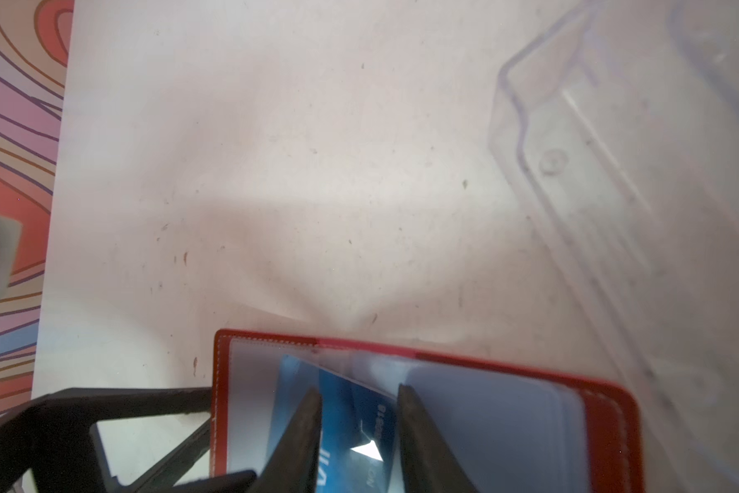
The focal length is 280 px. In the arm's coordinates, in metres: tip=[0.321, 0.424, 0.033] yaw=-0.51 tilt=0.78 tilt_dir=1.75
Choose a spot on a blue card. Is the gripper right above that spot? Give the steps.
Blue card: pixel (362, 426)
Spot straight below the gripper: (368, 390)
Gap right in the image ≈ -0.003 m
Gap up in the image ≈ -0.012 m
Image right, in the arm's axes = (cos(yaw), sin(yaw)) = (cos(-0.51), sin(-0.51)) = (0.873, -0.488)
Image up, in the arm's axes = (-sin(yaw), cos(yaw)) = (0.488, 0.873)
Move = gap right × image right + gap up × image up = -0.003 × (0.873, -0.488) + (-0.012) × (0.488, 0.873) = (-0.008, -0.009) m
Target = tip + move = (0.321, 0.424) + (-0.008, -0.009) = (0.313, 0.415) m
Length of the move = √((-0.008)² + (-0.009)²) = 0.012 m
Lined up (within 0.02 m)? 0.012 < 0.02, so yes
